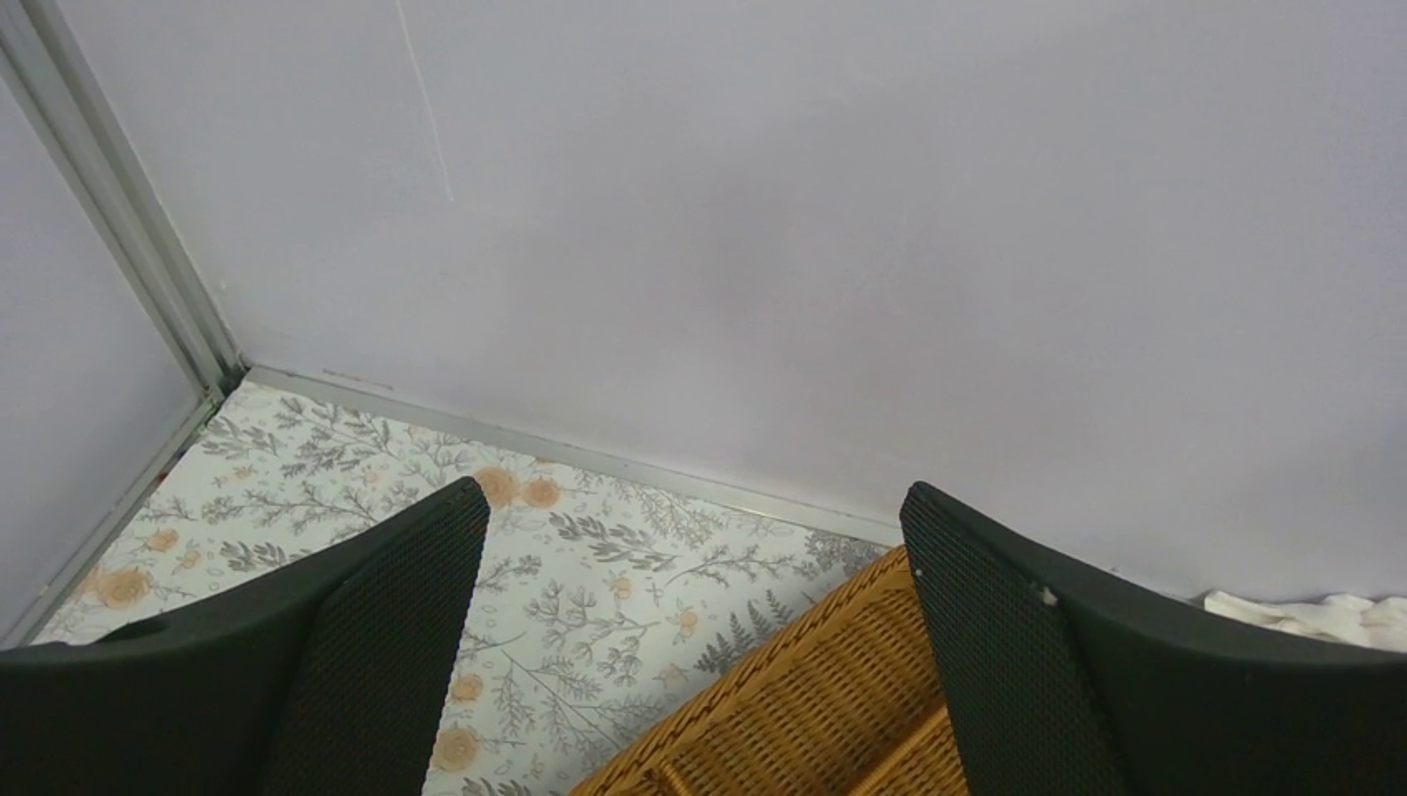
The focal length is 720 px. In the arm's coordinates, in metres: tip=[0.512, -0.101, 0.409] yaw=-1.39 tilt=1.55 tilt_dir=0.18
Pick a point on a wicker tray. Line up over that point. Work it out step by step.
Wicker tray: pixel (823, 717)
Going straight down, the gripper lands: below the picture
Error right in the picture ≈ 0.166 m
Error up in the picture ≈ 0.069 m
Picture right, in the arm's axes = (cos(yaw), sin(yaw)) = (cos(-1.39), sin(-1.39)) = (0.180, -0.984)
Picture up, in the arm's axes = (-sin(yaw), cos(yaw)) = (0.984, 0.180)
Move = error right * picture right + error up * picture up = 0.166 * (0.180, -0.984) + 0.069 * (0.984, 0.180) = (0.098, -0.151) m
Goal = tip + move = (0.512, -0.101) + (0.098, -0.151) = (0.610, -0.252) m
Length of the move = sqrt(0.098^2 + (-0.151)^2) = 0.180 m
Lined up to begin with (within 0.02 m)? 0.180 >= 0.02, so no
